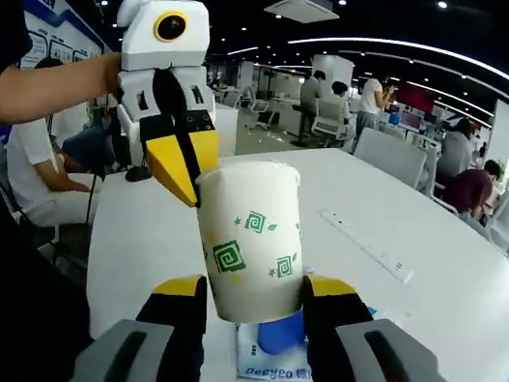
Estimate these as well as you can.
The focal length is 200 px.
### I need the long white power strip at the white paper cup. Do I move it left or right in the picture?
left

### Please say whether the white paper cup is too wide for gripper fingers that open to 110 millimeters. (Y/N)
N

### Is the long white power strip supposed to come closer to the camera or go farther from the camera to get to the white paper cup?
closer

